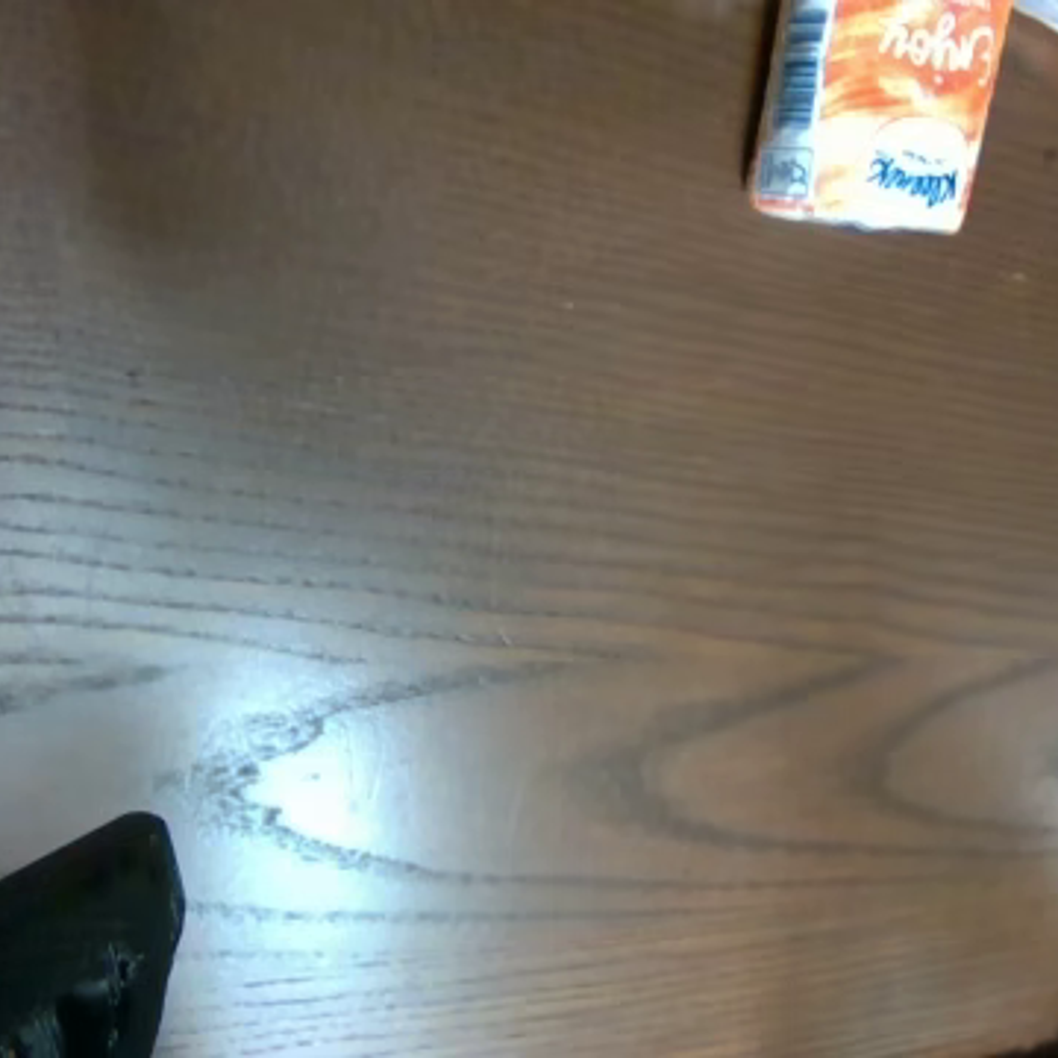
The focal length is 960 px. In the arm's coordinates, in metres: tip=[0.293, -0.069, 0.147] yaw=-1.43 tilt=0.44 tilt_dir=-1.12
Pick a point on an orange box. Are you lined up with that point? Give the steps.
Orange box: pixel (886, 63)
Spot straight below the gripper: (355, 473)
Error right in the image: about 0.122 m
Error up in the image: about 0.096 m
Image right, in the arm's axes = (cos(yaw), sin(yaw)) = (cos(-1.43), sin(-1.43)) = (0.140, -0.990)
Image up, in the arm's axes = (-sin(yaw), cos(yaw)) = (0.990, 0.140)
Move = error right * image right + error up * image up = 0.122 * (0.140, -0.990) + 0.096 * (0.990, 0.140) = (0.112, -0.107) m
Target = tip + move = (0.293, -0.069) + (0.112, -0.107) = (0.405, -0.176) m
Length of the move = sqrt(0.112^2 + (-0.107)^2) = 0.155 m
Lined up (within 0.02 m)? 0.155 >= 0.02, so no
